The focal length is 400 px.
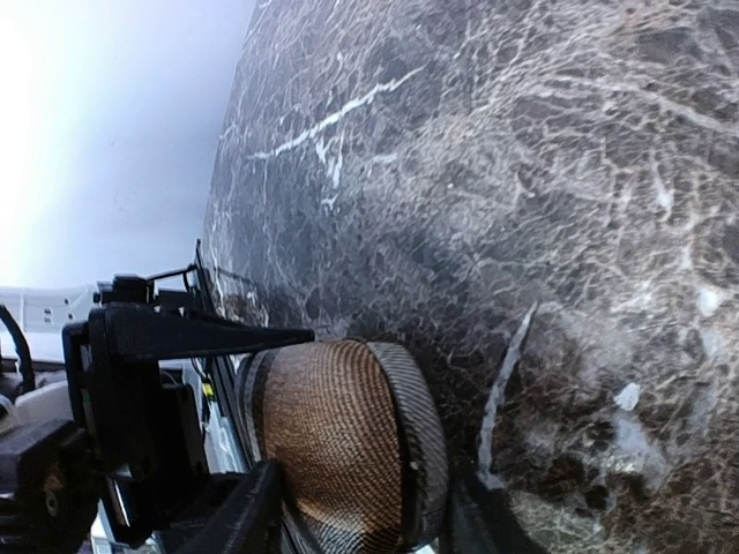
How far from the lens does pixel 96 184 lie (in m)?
0.57

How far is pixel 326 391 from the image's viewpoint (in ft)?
0.30

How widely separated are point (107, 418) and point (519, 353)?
144 mm

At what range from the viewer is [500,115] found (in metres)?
0.10

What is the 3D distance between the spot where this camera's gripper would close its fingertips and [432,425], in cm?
2.6

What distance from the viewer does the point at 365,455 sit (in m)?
0.08

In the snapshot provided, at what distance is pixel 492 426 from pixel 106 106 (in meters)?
0.70

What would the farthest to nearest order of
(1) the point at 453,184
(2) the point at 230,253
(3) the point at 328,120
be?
(2) the point at 230,253, (3) the point at 328,120, (1) the point at 453,184

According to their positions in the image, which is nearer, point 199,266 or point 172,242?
point 199,266

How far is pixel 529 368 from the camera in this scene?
85mm

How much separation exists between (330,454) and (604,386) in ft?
0.20

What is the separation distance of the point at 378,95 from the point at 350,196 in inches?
1.82

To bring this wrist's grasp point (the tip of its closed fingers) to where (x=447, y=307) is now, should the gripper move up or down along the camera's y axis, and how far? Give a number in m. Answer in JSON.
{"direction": "up", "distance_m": 0.043}

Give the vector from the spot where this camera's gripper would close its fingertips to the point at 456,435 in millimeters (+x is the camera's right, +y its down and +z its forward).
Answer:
(27, -7, 10)

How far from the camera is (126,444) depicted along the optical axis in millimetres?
125

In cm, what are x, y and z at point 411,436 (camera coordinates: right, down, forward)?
(1.2, 3.5, 8.2)

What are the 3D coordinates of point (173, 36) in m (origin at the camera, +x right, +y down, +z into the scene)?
(-0.305, -0.399, 0.521)

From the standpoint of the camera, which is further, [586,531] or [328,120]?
[328,120]

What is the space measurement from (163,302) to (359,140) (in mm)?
411

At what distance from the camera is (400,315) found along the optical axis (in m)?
0.13

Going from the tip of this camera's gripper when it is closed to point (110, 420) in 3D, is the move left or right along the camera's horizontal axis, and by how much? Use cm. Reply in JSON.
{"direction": "left", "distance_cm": 9.6}

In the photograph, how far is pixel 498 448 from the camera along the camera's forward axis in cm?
9.0

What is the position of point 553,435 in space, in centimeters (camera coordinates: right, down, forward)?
(4.4, 3.5, 7.7)

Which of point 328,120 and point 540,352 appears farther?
point 328,120

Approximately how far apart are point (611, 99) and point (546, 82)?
0.02 metres

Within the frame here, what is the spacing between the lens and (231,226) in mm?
400

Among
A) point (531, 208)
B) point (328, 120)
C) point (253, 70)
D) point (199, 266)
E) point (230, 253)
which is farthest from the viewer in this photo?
point (199, 266)
